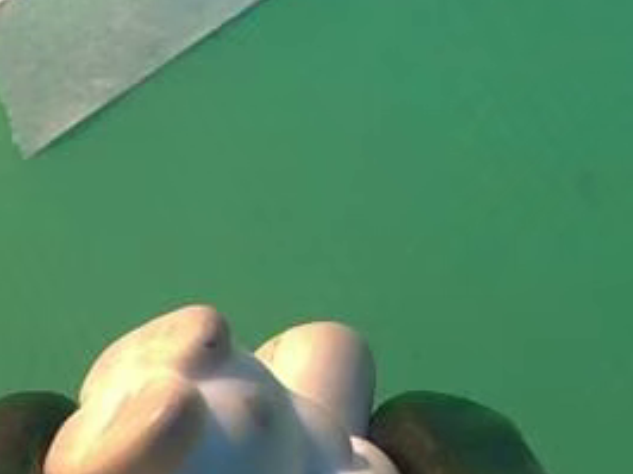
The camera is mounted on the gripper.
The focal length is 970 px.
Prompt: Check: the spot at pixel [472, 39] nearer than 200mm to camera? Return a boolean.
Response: True

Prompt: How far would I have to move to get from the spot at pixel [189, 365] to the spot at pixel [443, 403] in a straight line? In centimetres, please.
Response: About 3.2cm, straight-line.

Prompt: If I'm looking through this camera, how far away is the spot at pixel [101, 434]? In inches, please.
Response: Looks like 2.9in.

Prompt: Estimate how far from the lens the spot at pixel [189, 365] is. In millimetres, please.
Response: Close to 77mm.

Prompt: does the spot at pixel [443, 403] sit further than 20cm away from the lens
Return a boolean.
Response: False

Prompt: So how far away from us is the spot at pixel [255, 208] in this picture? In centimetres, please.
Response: Maybe 12.6cm.

